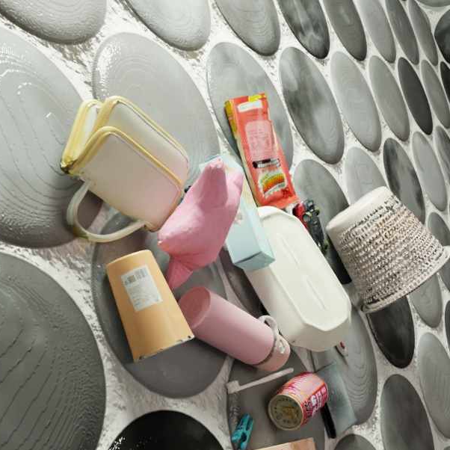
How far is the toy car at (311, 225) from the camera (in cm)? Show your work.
Opposite edges: (293, 207), (327, 254)
Physical size across the line of sight ≈ 10.9 cm
Apparent size = √((327 - 293)² + (254 - 207)²) = 58 px
Focal length ≈ 690 px
Distance from the camera = focal length × physical size / apparent size = 690 × 10.9 / 58 = 129.7 cm
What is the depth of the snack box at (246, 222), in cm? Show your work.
Opposite edges: (216, 155), (257, 269)
Physical size across the line of sight ≈ 18.7 cm
Apparent size = √((257 - 216)² + (269 - 155)²) = 121 px
Distance from the camera = focal length × physical size / apparent size = 690 × 18.7 / 121 = 106.6 cm
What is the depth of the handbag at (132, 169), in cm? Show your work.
Opposite edges: (115, 95), (115, 241)
Physical size across the line of sight ≈ 18.3 cm
Apparent size = 241 - 95 = 146 px
Distance from the camera = focal length × physical size / apparent size = 690 × 18.3 / 146 = 86.5 cm
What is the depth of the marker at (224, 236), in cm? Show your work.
Opposite edges: (190, 187), (220, 249)
Physical size across the line of sight ≈ 10.5 cm
Apparent size = √((220 - 190)² + (249 - 187)²) = 69 px
Distance from the camera = focal length × physical size / apparent size = 690 × 10.5 / 69 = 105.0 cm
